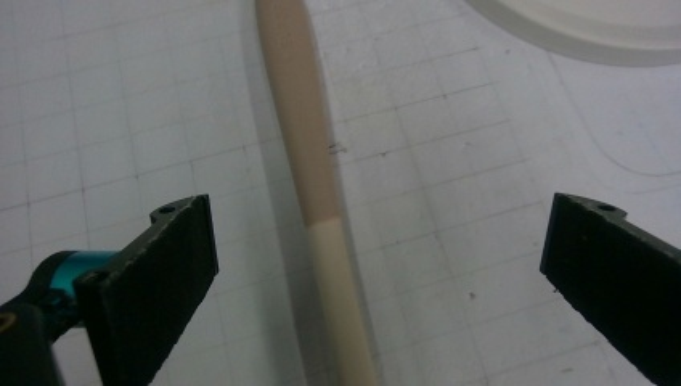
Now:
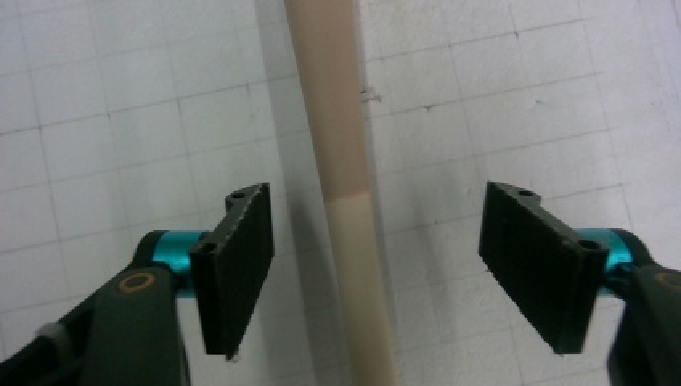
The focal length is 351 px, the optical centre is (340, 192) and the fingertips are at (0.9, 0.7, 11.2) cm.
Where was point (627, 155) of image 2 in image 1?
[541, 178]
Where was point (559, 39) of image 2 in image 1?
[477, 98]
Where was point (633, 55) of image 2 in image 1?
[533, 106]
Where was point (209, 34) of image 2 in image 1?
[214, 112]
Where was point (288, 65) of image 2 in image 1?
[274, 130]
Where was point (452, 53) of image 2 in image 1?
[397, 113]
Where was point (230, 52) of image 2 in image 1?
[230, 124]
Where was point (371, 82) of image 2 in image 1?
[338, 139]
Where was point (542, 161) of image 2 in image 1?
[476, 188]
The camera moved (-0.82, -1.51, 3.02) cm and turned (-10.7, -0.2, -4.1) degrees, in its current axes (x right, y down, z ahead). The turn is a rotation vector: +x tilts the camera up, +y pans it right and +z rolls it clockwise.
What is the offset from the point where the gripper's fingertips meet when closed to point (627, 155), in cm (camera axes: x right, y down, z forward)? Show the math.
Match in image 1: (541, 178)
Lens distortion: small
Corrected for the turn = (541, 178) rotated by (10.7, 0.2, 4.1) degrees = (550, 126)
Shift in x = 550 - 627 = -77 px
Pixels from centre = 550 - 340 = 210 px
Depth = (focal length × move right - pixels from centre × move ahead) / shift = (351 × (-0.82) - 210 × 3.02) / (-77) = (-287.82 - 634.2) / (-77) = -922.02 / (-77) = 12.0 cm
Right of the camera = (x - centre x) × depth / focal length = (627 - 340) × 12.0 / 351 = 9.8 cm
Down from the camera = (y - centre y) × depth / focal length = (155 - 192) × 12.0 / 351 = -1.3 cm
From the fingertips = (right, down, depth) - fingertips = (9.8, -1.3, 12.0) - (0.9, 0.7, 11.2) = (8.9, -2.0, 0.8) cm
Would the fingertips close on that exact spot? no
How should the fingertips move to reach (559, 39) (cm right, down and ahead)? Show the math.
Match in image 1: (477, 98)
Lens distortion: small
Corrected for the turn = (477, 98) rotated by (10.7, 0.2, 4.1) degrees = (497, 34)
Shift in x = 497 - 559 = -62 px
Pixels from centre = 497 - 340 = 157 px
Depth = (focal length × move right - pixels from centre × move ahead) / shift = (351 × (-0.82) - 157 × 3.02) / (-62) = (-287.82 - 474.14) / (-62) = -761.96 / (-62) = 12.3 cm
Right of the camera = (x - centre x) × depth / focal length = (559 - 340) × 12.3 / 351 = 7.7 cm
Down from the camera = (y - centre y) × depth / focal length = (39 - 192) × 12.3 / 351 = -5.4 cm
From the fingertips = (right, down, depth) - fingertips = (7.7, -5.4, 12.3) - (0.9, 0.7, 11.2) = (6.8, -6.1, 1.1) cm
Would the fingertips close on that exact spot? no
